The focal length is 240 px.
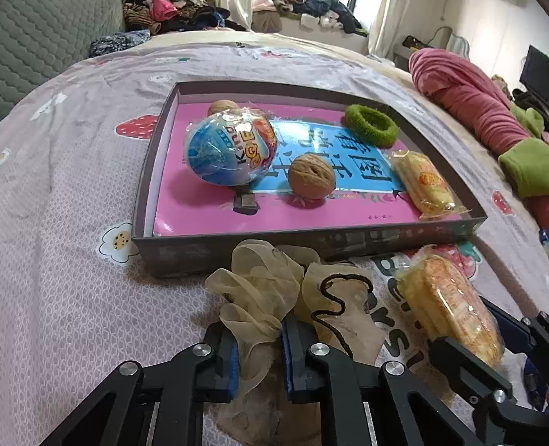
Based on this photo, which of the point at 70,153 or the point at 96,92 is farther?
the point at 96,92

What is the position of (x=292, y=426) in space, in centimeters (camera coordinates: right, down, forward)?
(0.9, 8.6, 7.5)

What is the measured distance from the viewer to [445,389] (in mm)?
89

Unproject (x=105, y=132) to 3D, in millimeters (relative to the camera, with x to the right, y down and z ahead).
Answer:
(-179, -101, 200)

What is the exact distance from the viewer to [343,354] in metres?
0.070

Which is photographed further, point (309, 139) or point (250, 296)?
point (309, 139)

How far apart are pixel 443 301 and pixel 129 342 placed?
0.522ft

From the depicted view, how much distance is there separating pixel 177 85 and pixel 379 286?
0.288 m

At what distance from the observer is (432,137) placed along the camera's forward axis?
0.349 m

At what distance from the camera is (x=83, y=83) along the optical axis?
0.300 metres

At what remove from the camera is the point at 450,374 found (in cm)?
7.8

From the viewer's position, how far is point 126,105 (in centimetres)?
24.2

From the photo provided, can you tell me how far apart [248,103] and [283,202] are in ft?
0.566

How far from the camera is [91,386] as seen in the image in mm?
68

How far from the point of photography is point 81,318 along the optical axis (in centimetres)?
8.9

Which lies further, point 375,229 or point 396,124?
point 396,124

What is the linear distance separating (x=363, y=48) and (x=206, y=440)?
127.23 inches
